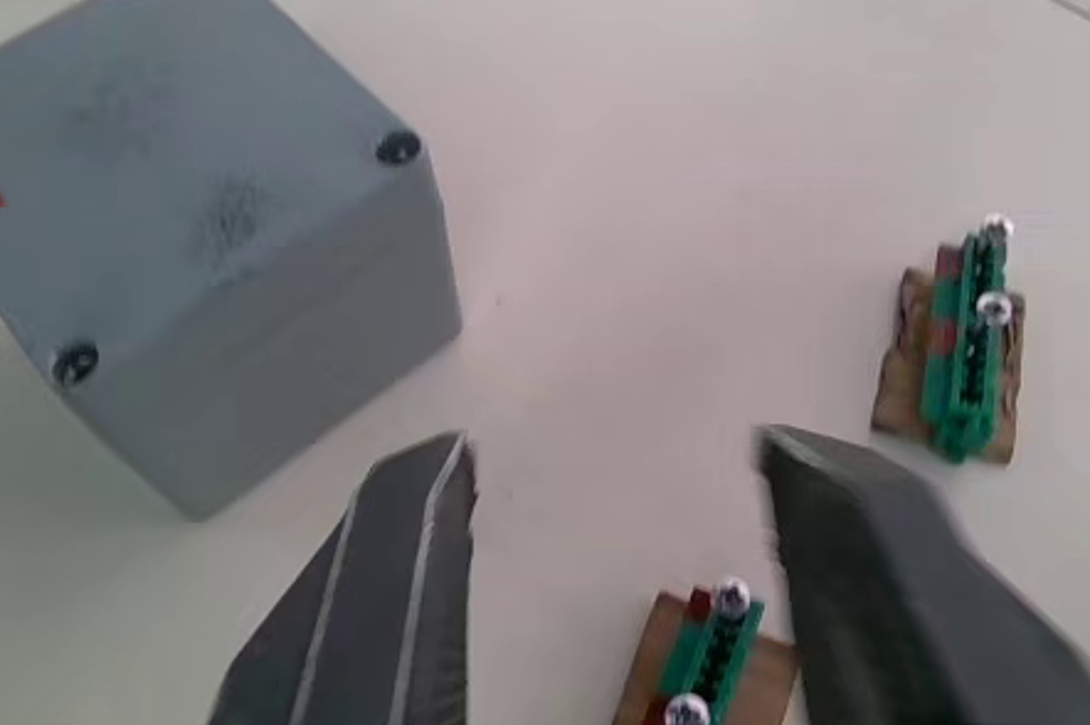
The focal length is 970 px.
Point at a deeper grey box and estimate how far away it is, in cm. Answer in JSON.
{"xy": [193, 218], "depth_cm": 16.1}
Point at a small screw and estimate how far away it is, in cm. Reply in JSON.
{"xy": [400, 146], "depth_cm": 16.4}
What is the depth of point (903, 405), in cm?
19.2
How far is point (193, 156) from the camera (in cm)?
16.7
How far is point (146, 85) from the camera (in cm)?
17.6
